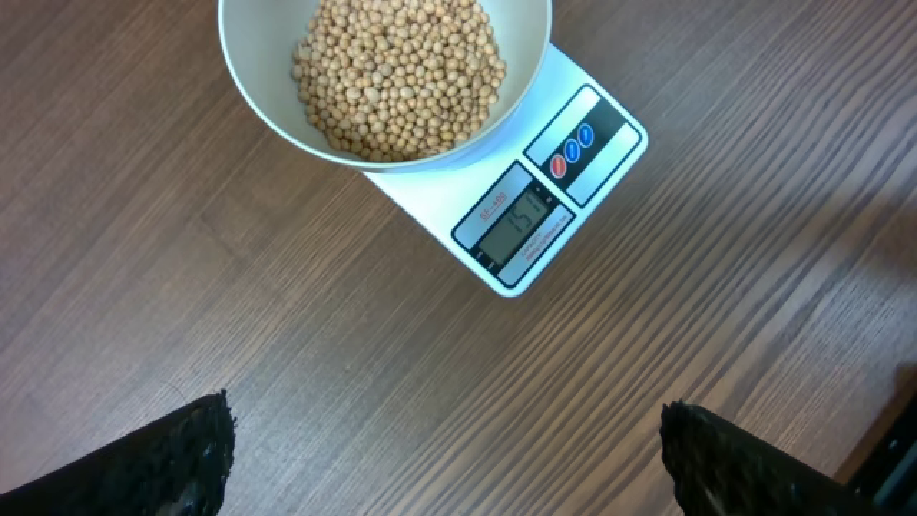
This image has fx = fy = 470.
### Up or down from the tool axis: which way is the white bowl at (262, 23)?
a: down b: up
b

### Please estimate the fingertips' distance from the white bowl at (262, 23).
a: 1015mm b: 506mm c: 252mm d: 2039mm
c

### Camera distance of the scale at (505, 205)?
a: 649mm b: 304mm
b

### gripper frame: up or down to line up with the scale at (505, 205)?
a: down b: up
a

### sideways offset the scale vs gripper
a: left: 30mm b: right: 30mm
b

